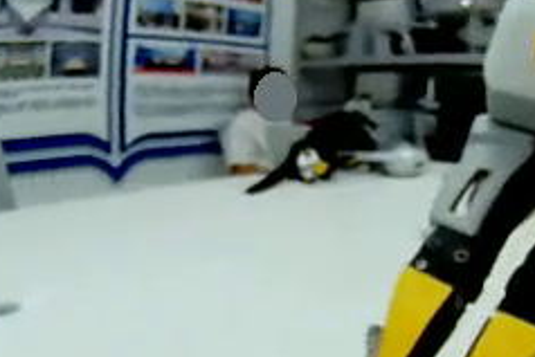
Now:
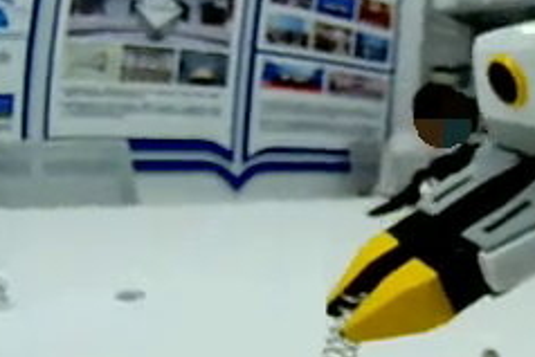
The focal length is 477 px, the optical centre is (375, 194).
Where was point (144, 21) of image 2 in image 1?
[15, 15]
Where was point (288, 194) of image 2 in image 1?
[167, 180]
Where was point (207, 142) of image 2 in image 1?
[84, 135]
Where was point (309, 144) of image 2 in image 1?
[184, 127]
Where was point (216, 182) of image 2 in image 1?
[95, 176]
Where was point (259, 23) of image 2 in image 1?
[130, 7]
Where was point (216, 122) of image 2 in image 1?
[92, 113]
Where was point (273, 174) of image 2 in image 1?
[151, 161]
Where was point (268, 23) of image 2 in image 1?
[139, 6]
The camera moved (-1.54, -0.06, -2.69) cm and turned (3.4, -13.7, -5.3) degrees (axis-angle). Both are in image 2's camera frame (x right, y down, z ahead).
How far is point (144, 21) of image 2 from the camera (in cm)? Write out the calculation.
Same point in image 1: (15, 15)
Lens distortion: too large to triangulate
Depth ≈ 193.7 cm
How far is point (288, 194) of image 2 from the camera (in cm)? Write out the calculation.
Same point in image 1: (167, 180)
Lens distortion: too large to triangulate
Depth ≈ 260.8 cm
